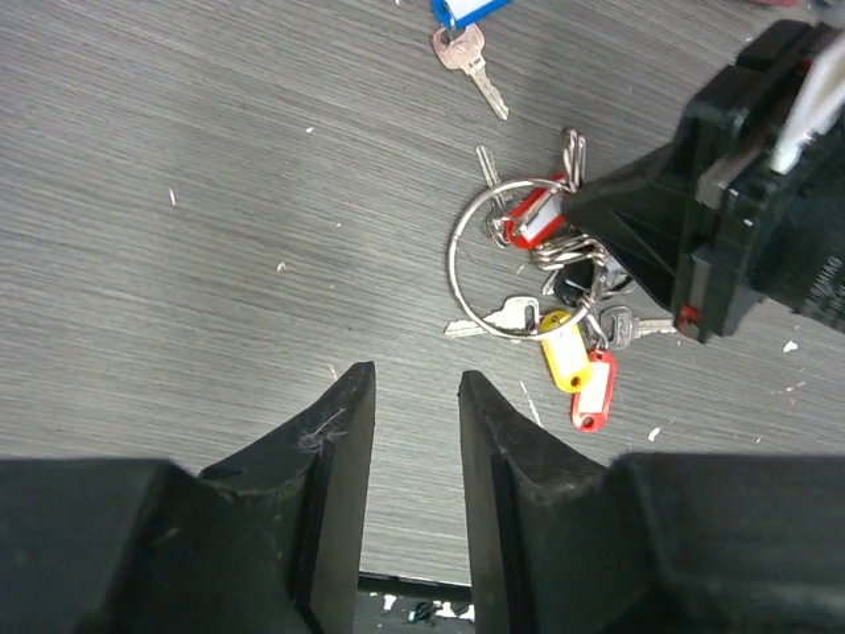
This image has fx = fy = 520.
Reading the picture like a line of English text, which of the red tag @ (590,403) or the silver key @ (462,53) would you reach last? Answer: the red tag
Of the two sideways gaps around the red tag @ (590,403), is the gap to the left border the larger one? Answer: yes
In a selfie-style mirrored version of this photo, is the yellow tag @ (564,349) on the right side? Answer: no
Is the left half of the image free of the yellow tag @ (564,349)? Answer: yes
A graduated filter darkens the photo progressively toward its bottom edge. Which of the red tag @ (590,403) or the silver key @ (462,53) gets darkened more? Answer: the red tag
